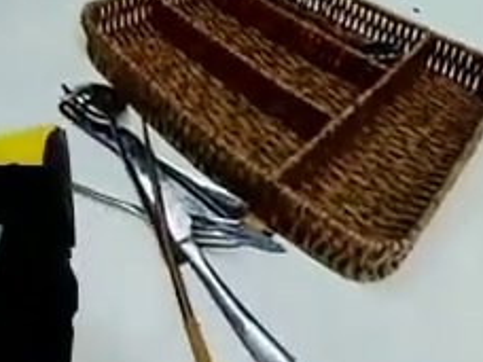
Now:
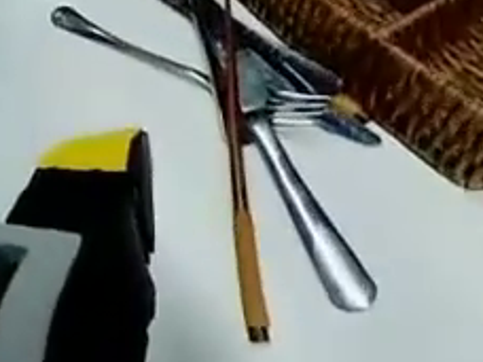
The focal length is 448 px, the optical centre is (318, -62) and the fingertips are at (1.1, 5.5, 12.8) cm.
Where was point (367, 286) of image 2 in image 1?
[290, 361]
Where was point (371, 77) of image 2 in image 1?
[270, 204]
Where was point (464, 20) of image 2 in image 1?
[349, 134]
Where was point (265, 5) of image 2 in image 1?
[179, 136]
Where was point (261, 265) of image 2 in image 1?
[211, 354]
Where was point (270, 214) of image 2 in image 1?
[209, 316]
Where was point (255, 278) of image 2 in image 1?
out of view
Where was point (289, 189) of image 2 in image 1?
[220, 296]
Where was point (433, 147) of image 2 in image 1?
[326, 253]
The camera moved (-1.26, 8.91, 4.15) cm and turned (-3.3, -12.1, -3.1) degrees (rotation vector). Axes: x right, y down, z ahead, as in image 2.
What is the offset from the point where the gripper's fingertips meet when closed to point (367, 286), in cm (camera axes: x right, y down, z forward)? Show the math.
Match in image 1: (290, 361)
Lens distortion: too large to triangulate
Estimated depth ≈ 14.0 cm
Right of the camera ≈ 2.0 cm
Down from the camera ≈ 14.1 cm
Offset = (right, down, depth) − fingertips = (2.0, 14.1, 14.0) − (1.1, 5.5, 12.8) = (0.9, 8.6, 1.2) cm
Between the fingers? no
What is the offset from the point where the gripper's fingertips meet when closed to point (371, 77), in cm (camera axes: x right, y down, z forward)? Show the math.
Match in image 1: (270, 204)
Lens distortion: too large to triangulate
Estimated depth ≈ 23.1 cm
Right of the camera ≈ 2.9 cm
Down from the camera ≈ 7.4 cm
Offset = (right, down, depth) − fingertips = (2.9, 7.4, 23.1) − (1.1, 5.5, 12.8) = (1.8, 1.9, 10.3) cm
Between the fingers? no
